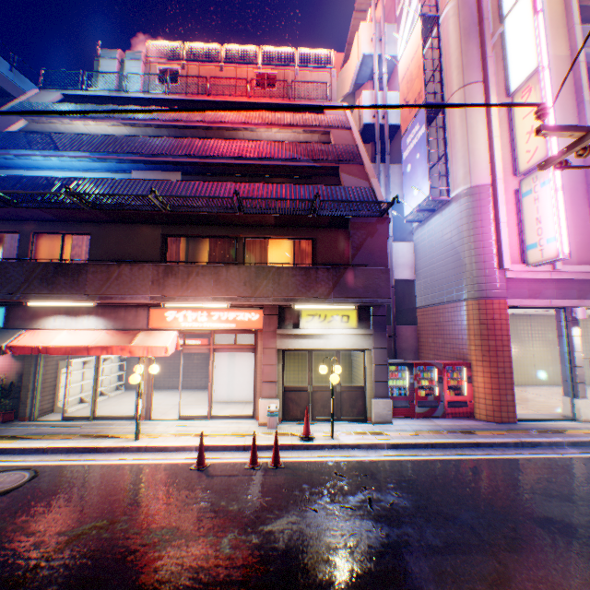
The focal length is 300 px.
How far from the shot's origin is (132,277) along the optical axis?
969 cm

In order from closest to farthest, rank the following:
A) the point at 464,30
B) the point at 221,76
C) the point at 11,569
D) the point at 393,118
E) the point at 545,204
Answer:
the point at 11,569, the point at 545,204, the point at 464,30, the point at 393,118, the point at 221,76

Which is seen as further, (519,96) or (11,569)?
(519,96)

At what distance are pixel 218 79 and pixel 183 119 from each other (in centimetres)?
469

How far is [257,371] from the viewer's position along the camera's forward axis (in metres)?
10.8

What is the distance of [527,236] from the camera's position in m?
10.9

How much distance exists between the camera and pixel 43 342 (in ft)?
32.6

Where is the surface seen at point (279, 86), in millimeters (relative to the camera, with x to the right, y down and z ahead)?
(-911, -12508, 17672)

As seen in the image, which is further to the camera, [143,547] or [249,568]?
[143,547]

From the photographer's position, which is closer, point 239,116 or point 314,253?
point 314,253

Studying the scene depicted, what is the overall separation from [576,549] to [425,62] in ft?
63.8

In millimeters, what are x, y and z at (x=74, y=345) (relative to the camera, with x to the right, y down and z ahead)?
(-7210, 1641, 9633)

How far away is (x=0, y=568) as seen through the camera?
4.26 meters

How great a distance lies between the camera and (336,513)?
5586mm

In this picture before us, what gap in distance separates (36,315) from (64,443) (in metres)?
4.81

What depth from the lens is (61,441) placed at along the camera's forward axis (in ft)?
28.2

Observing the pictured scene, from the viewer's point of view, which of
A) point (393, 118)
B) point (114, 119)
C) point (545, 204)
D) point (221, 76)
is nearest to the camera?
point (545, 204)

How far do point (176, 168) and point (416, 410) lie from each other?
14.2 meters

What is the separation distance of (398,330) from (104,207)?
14.2 metres

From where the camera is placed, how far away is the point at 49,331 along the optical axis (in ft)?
33.8

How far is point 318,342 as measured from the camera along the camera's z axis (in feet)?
34.8

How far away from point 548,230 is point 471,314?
12.2ft

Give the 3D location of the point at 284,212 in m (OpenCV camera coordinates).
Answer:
(-0.37, -2.90, 10.36)
